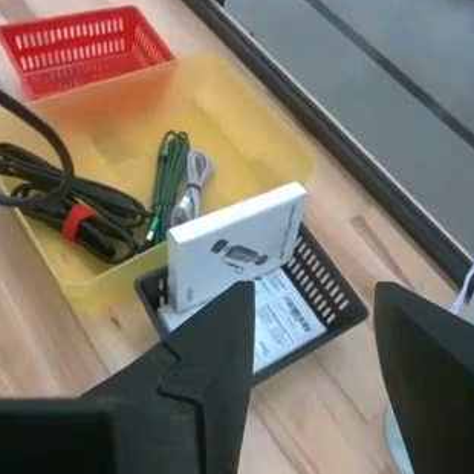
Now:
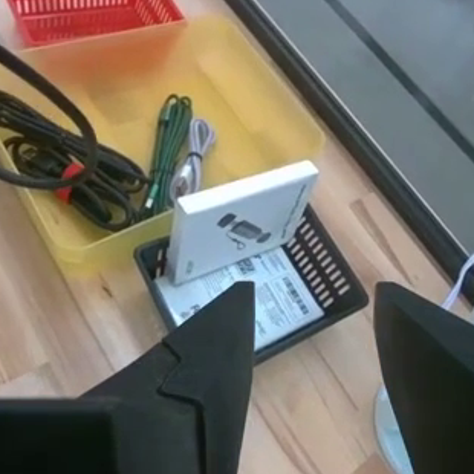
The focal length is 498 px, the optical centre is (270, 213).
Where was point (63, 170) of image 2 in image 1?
[68, 211]
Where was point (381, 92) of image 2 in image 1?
[394, 106]
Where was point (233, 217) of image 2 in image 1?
[225, 243]
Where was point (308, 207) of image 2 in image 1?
[302, 226]
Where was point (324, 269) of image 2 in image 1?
[324, 286]
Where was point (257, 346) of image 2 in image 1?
[261, 364]
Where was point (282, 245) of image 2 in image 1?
[281, 266]
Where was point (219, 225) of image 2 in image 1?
[213, 251]
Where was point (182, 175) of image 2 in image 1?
[181, 206]
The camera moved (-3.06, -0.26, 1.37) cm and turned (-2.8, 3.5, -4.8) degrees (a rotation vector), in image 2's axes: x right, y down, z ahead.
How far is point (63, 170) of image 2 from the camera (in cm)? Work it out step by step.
Same point in image 1: (68, 211)
Lens distortion: small
Without the rotation = (68, 211) rotated by (2.8, -3.5, 4.8) degrees = (33, 168)
Disparity in x = 33 − 63 = -30 px
Pixels from centre = 33 − 270 = -237 px
Depth = (focal length × move right − pixels from centre × move ahead) / disparity = (498 × (-3.06) − (-237) × 1.37) / (-30) = (-1523.88 − (-324.69)) / (-30) = -1199.19 / (-30) = 40.0 cm
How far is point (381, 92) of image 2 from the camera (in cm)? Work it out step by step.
Same point in image 1: (394, 106)
Lens distortion: small
Without the rotation = (394, 106) rotated by (2.8, -3.5, 4.8) degrees = (373, 91)
Disparity in x = 373 − 381 = -8 px, too small to triangulate
Depth ≈ 210.2 cm
